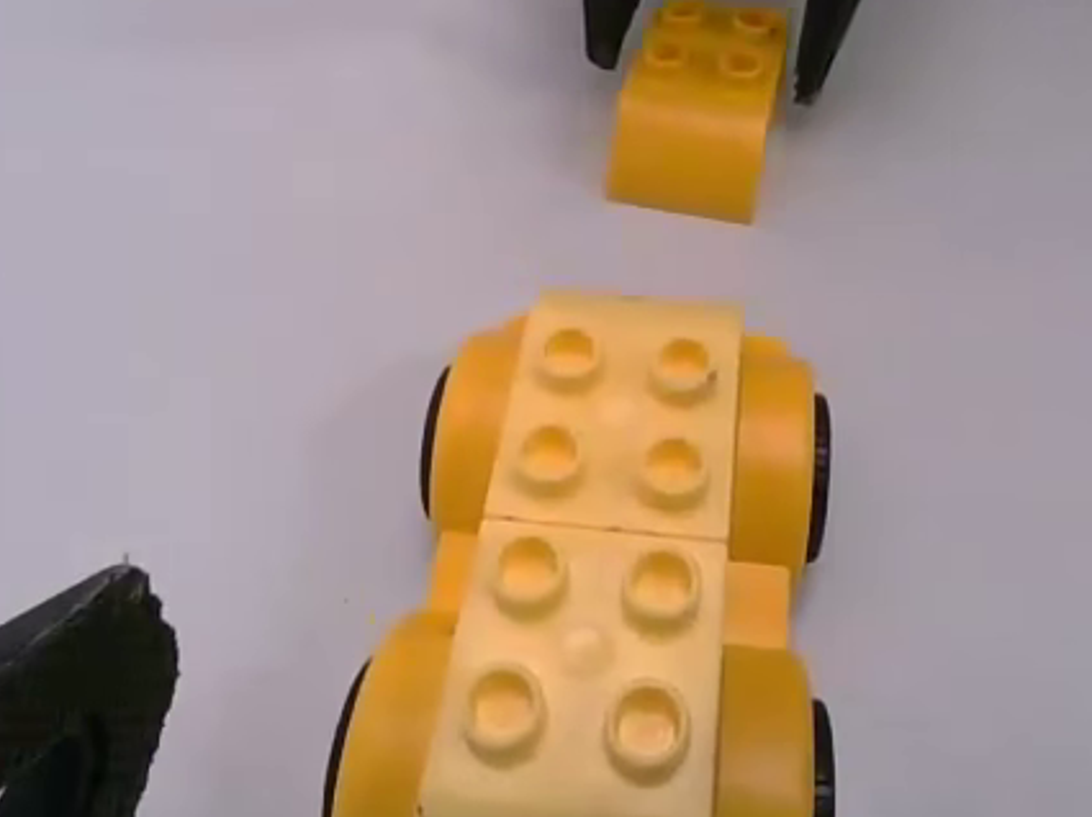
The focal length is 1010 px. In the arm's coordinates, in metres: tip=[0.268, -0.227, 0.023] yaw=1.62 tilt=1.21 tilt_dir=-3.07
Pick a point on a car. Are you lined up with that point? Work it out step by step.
Car: pixel (612, 538)
Going straight down, the gripper lands at: (660, 711)
Offset right in the image ≈ -0.005 m
Offset up in the image ≈ 0.021 m
Image right, in the arm's axes = (cos(yaw), sin(yaw)) = (cos(1.62), sin(1.62)) = (-0.049, 0.999)
Image up, in the arm's axes = (-sin(yaw), cos(yaw)) = (-0.999, -0.049)
Move = offset right * image right + offset up * image up = -0.005 * (-0.049, 0.999) + 0.021 * (-0.999, -0.049) = (-0.021, -0.006) m
New position = tip + move = (0.268, -0.227) + (-0.021, -0.006) = (0.247, -0.233) m
Distance to move = sqrt((-0.021)^2 + (-0.006)^2) = 0.022 m
Lined up (within 0.02 m)? 0.022 >= 0.02, so no
